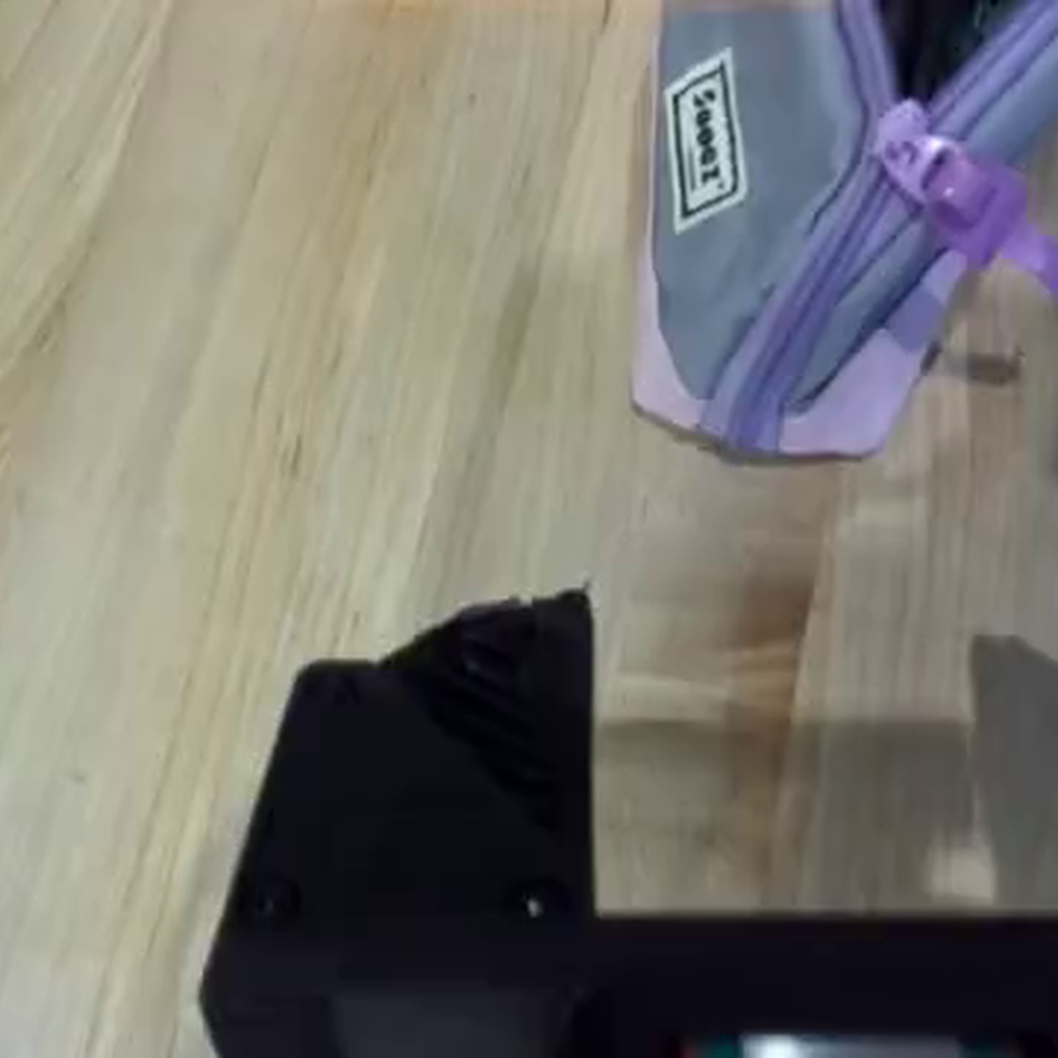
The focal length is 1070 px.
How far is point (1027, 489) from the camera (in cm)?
28.2
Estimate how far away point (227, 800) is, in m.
0.277
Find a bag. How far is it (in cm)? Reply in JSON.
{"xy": [853, 107], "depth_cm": 21.4}
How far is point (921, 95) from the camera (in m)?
0.213
